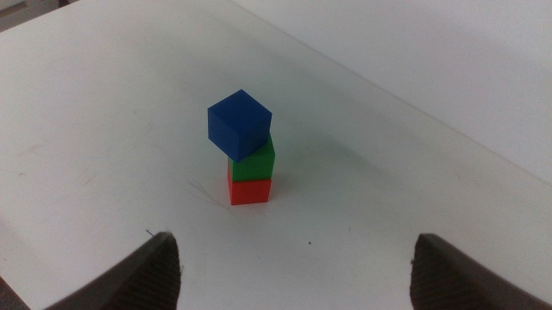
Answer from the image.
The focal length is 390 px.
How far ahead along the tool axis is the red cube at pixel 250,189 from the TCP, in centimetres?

35.4

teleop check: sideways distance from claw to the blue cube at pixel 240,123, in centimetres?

left: 4.5

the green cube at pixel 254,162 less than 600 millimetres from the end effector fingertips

Yep.

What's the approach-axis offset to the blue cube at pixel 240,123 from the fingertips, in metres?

0.304

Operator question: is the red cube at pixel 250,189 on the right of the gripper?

Nope.

